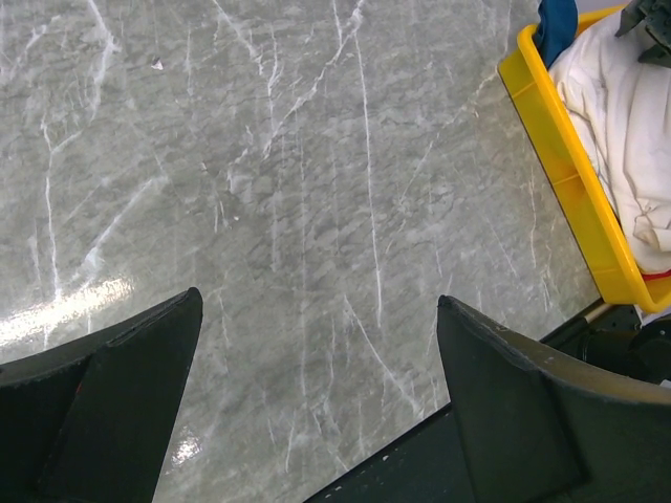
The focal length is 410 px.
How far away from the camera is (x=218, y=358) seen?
35.1 centimetres

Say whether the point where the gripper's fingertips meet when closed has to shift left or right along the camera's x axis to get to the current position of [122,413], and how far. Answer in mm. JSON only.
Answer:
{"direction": "left", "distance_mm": 44}

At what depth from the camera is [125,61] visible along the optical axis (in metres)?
0.367

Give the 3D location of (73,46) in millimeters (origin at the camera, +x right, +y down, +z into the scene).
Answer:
(-226, -181, 353)

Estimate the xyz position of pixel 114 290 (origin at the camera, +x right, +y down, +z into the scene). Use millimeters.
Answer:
(-178, 30, 332)

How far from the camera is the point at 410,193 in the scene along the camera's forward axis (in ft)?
1.483

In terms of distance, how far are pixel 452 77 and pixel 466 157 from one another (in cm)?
10.6

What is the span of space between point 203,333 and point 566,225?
1.525ft

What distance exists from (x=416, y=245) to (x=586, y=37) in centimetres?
33.6

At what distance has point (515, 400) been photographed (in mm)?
85

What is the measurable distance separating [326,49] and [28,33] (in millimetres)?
272

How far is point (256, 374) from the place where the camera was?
1.183 feet

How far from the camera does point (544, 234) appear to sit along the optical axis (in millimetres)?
515

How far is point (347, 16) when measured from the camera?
46.5 centimetres

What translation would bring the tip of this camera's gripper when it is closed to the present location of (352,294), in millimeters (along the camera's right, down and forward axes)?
(24, 23, 257)

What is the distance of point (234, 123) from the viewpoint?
0.394 meters

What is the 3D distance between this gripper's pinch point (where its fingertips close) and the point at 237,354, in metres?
0.233

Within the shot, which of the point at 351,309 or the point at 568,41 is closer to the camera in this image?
the point at 351,309

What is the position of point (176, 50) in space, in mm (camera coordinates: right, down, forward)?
(-149, -193, 386)

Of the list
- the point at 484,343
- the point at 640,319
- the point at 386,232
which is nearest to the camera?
the point at 484,343

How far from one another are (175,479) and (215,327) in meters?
0.123

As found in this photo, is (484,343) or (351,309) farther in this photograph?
(351,309)

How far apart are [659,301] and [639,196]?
12.7 cm

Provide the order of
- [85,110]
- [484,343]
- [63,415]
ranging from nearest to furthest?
[63,415], [484,343], [85,110]

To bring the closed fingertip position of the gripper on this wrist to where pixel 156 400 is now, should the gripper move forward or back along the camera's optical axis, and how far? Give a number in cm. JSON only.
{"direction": "back", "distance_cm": 3.6}

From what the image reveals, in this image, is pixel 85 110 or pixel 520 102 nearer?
pixel 85 110

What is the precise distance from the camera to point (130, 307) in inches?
13.14
